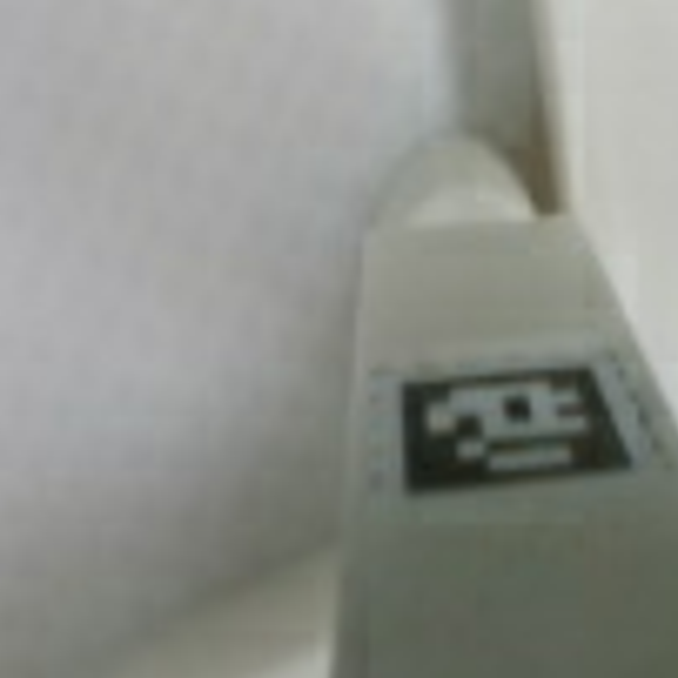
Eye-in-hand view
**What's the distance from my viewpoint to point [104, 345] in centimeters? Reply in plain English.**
Judging by eye, point [104, 345] is 19.1 centimetres from the camera.

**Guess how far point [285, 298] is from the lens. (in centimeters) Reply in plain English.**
The camera's distance to point [285, 298] comes out to 18.9 centimetres.

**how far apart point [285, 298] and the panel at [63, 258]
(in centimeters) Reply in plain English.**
The distance of point [285, 298] from the panel at [63, 258] is about 3.7 centimetres.

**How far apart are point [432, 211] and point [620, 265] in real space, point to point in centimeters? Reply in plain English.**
Straight-line distance, point [432, 211] to point [620, 265]: 3.1 centimetres.

